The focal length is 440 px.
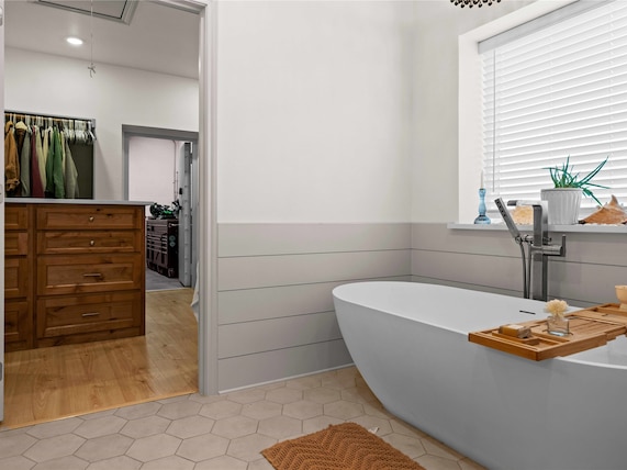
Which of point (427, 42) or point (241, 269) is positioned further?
point (427, 42)

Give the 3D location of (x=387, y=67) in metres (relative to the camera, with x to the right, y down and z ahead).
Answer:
(0.47, -1.06, 2.79)

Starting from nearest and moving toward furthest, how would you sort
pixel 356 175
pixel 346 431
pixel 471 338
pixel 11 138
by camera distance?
pixel 471 338 → pixel 346 431 → pixel 356 175 → pixel 11 138

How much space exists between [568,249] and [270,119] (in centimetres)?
161

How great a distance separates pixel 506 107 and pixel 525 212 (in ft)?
2.32

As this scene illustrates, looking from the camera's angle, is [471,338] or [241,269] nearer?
[471,338]

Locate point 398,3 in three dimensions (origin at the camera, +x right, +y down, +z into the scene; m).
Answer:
(0.55, -1.49, 2.85)

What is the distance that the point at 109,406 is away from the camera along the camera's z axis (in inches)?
82.4

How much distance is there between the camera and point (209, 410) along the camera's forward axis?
205 centimetres

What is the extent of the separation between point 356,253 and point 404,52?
1.36 meters

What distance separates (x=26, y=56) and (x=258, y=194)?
3.35 m

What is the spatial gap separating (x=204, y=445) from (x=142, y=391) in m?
0.72

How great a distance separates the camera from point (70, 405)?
2.10 metres

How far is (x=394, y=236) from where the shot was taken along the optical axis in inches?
112

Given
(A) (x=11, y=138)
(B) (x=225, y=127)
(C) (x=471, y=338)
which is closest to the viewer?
(C) (x=471, y=338)

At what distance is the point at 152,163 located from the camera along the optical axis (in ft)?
26.2

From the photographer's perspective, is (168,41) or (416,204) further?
(168,41)

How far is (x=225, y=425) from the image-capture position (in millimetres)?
1892

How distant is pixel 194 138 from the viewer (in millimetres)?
5173

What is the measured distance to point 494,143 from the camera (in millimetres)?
2665

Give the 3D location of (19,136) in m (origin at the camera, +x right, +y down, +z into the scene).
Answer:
(-2.48, -0.83, 3.73)

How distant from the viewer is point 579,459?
1.18 meters

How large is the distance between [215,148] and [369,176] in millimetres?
993
